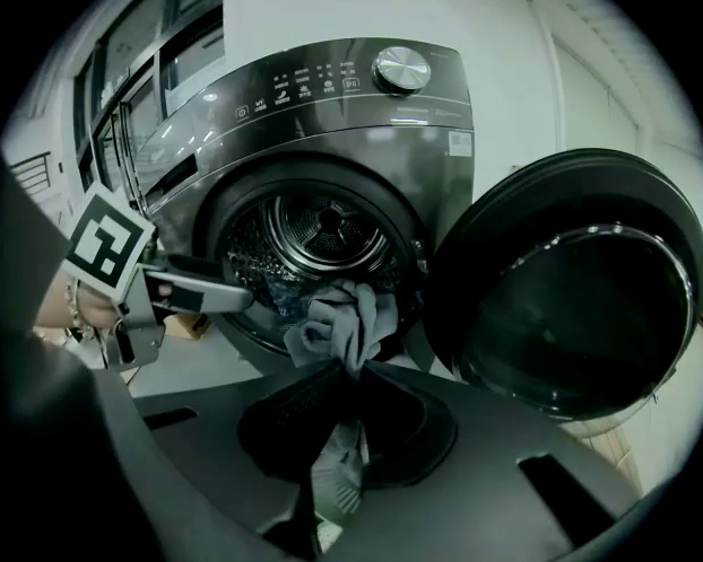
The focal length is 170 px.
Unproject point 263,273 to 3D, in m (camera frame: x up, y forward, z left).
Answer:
(0.028, 0.612, 0.334)

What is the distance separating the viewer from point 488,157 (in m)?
0.177

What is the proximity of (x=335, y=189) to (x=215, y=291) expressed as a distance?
0.187m

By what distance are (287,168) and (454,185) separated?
9.09 inches

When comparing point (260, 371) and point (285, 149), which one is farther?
point (260, 371)

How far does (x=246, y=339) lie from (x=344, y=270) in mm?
512

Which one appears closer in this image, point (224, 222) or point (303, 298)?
point (224, 222)

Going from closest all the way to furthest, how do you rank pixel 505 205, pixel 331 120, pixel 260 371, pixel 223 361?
1. pixel 505 205
2. pixel 331 120
3. pixel 260 371
4. pixel 223 361

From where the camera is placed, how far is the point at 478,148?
0.559ft

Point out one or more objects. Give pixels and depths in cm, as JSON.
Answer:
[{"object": "drum", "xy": [326, 237], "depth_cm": 74.3}]

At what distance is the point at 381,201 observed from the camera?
22.5 cm

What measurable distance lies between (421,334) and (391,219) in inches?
11.37

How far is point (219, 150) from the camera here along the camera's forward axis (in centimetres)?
15.8

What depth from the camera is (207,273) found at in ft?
0.711

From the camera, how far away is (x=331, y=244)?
0.762m

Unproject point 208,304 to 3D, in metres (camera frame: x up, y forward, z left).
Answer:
(-0.021, 0.129, 0.130)

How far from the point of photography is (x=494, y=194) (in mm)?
137

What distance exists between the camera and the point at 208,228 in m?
0.236
